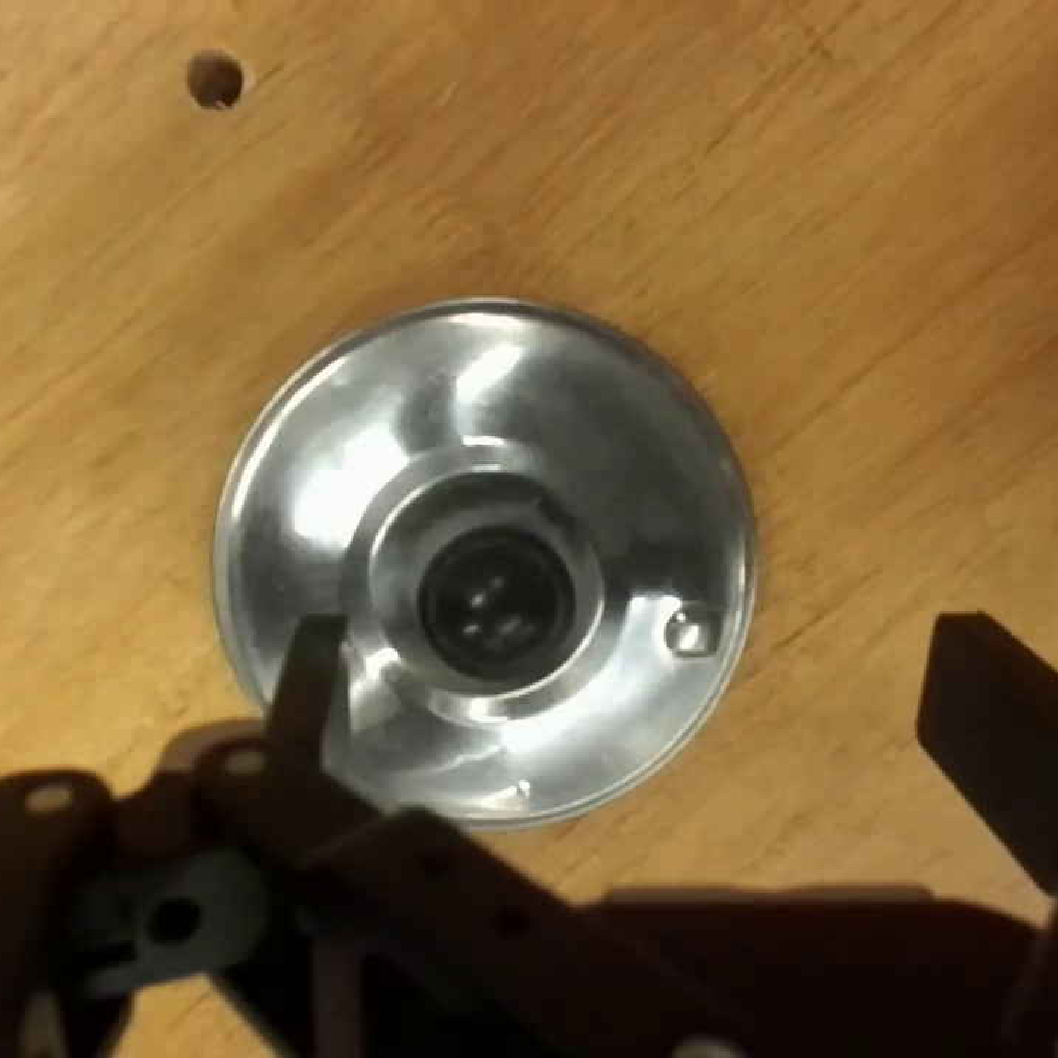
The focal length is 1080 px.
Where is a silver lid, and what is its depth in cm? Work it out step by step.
Pixel: (485, 562)
Endpoints: (291, 381), (688, 737)
Size in the image = sqrt((688 - 291)**2 + (737 - 381)**2) = 533 px
Actual size ~ 9.4 cm
Distance = focal length * actual size / size in the image = 1080 * 9.4 / 533 = 19.0 cm
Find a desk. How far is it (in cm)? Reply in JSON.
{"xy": [830, 441], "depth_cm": 19.3}
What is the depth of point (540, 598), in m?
0.176
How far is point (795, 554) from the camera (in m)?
0.197
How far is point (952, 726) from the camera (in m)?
0.154
